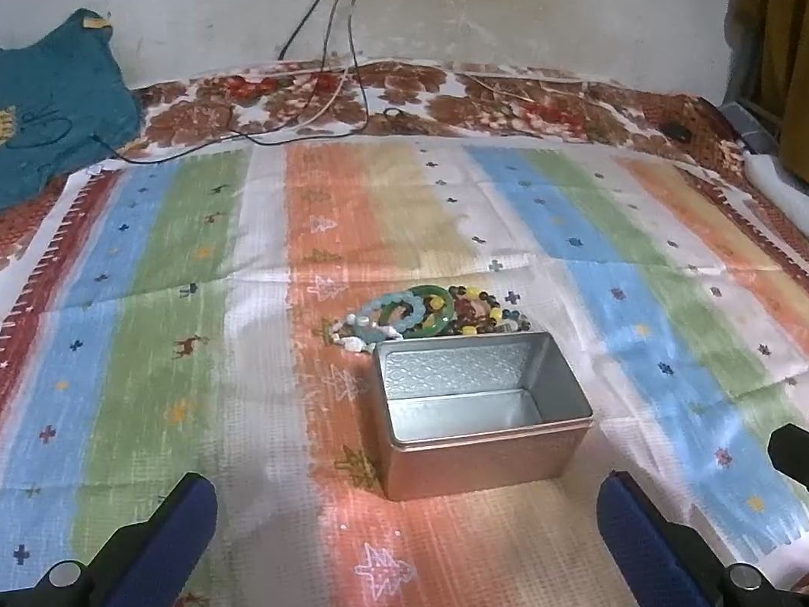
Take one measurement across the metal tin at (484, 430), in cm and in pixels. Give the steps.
Physical size ≈ 11.3 cm
Edges: (472, 337), (492, 486)
Size in the image = √((492 − 472)² + (486 − 337)²) = 150 px
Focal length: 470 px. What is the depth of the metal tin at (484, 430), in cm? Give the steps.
Distance = focal length × physical size / size in the image = 470 × 11.3 / 150 = 35.4 cm
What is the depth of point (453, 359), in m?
0.360
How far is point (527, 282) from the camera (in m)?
0.506
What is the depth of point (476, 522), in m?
0.309
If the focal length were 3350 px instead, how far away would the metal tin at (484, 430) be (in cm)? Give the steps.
Distance = focal length × physical size / size in the image = 3350 × 11.3 / 150 = 252.4 cm
